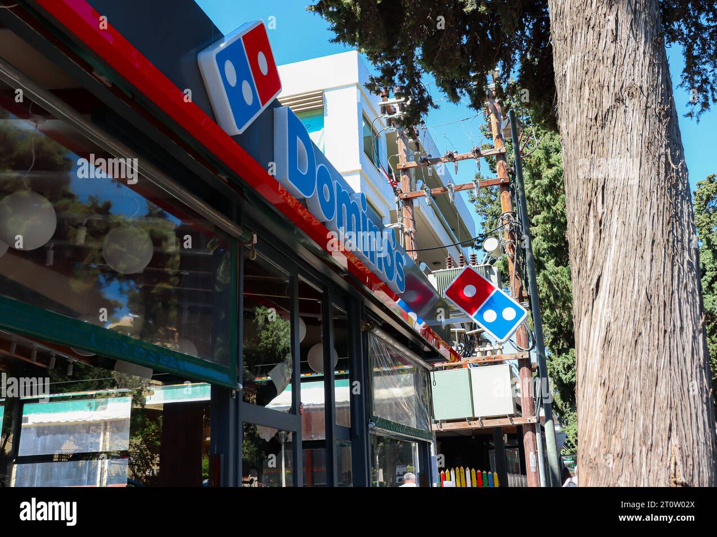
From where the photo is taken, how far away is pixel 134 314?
4110 millimetres

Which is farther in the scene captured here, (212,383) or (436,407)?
(436,407)

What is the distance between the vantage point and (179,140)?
4.27m

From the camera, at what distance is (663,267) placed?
2847 mm

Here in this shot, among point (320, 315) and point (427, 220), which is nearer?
point (320, 315)

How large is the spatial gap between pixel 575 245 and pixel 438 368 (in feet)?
68.4

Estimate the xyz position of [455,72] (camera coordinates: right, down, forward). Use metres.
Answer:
(1.13, -2.28, 7.64)

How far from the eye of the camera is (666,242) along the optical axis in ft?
9.48

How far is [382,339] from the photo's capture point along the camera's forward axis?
366 inches

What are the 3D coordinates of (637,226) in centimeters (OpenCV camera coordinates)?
(123, -19, 291)

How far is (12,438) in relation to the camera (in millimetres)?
7101

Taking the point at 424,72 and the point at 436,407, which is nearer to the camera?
the point at 424,72

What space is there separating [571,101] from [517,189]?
9.79m

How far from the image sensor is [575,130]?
3207mm

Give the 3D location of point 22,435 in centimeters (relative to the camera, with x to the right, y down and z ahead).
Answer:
(-367, 182, 718)

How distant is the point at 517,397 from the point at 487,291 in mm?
12676

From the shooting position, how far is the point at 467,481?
955 inches

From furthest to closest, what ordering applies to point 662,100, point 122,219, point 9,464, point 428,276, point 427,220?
1. point 427,220
2. point 428,276
3. point 9,464
4. point 122,219
5. point 662,100

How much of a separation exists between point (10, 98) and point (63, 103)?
0.29 m

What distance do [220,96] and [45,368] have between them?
4.57m

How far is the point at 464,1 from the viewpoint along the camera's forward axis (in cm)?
690

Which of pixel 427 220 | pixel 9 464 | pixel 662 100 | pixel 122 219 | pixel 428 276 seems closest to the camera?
pixel 662 100

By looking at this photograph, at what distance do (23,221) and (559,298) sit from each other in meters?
19.1
